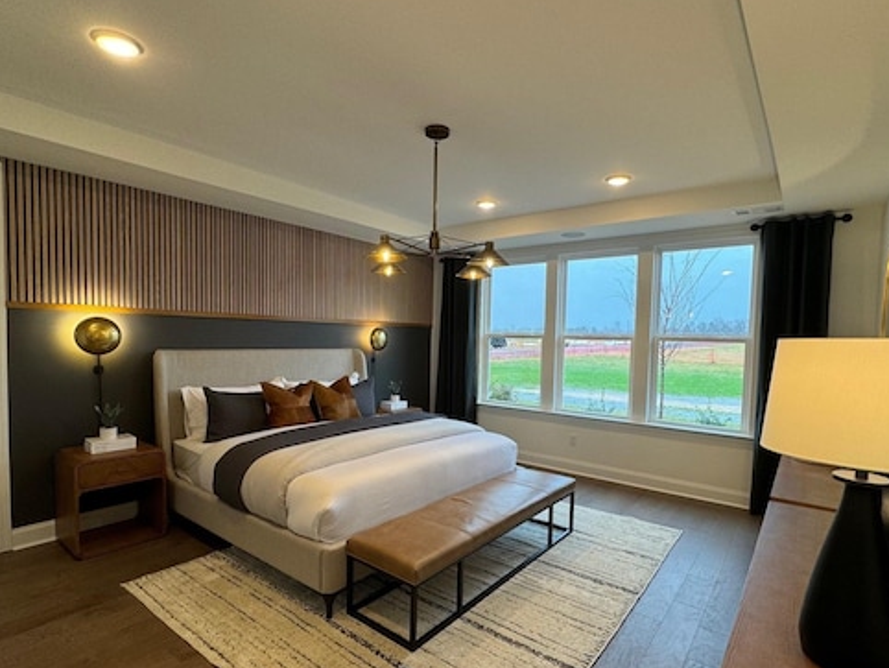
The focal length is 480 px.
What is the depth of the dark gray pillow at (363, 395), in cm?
457.8
